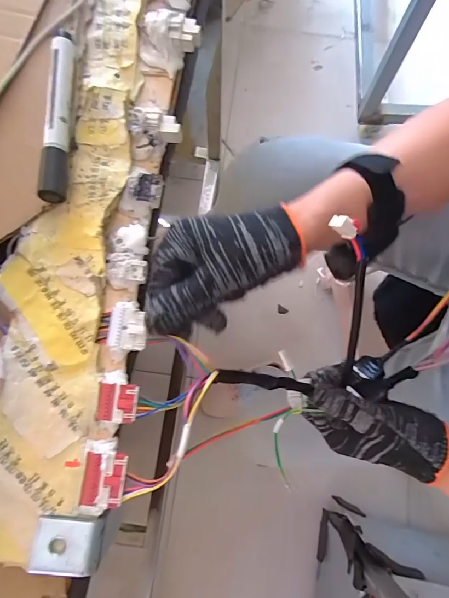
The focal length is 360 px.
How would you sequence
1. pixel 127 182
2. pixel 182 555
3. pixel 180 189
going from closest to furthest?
pixel 127 182 < pixel 182 555 < pixel 180 189

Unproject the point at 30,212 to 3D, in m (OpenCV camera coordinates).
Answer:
(-0.137, -0.061, 0.257)

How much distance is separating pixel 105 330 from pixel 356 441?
0.749 ft

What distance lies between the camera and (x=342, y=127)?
4.130 feet

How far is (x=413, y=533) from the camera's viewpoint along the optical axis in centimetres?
78.5

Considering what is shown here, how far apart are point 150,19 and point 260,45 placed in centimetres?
115.5

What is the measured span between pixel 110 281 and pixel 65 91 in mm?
140

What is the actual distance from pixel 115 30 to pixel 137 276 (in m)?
0.206

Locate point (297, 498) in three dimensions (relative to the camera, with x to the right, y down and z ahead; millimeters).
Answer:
(197, 540, 982)

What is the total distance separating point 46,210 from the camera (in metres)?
0.258

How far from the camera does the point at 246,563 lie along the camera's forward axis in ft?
3.101

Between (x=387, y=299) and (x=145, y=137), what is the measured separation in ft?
1.689

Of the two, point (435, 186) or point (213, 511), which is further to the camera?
point (213, 511)

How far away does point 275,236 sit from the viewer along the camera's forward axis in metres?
0.249

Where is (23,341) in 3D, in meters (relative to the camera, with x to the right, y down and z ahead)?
(-0.133, 0.028, 0.241)

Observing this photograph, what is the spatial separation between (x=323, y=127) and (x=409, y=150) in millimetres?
1111

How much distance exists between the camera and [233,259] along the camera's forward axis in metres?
0.246

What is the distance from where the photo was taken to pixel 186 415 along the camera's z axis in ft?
0.752

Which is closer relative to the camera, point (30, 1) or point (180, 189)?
point (30, 1)

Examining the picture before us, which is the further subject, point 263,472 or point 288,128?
point 288,128

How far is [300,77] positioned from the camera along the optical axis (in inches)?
48.51

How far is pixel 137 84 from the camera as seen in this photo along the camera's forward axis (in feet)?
0.944

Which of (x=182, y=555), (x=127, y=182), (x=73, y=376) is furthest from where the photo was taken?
(x=182, y=555)
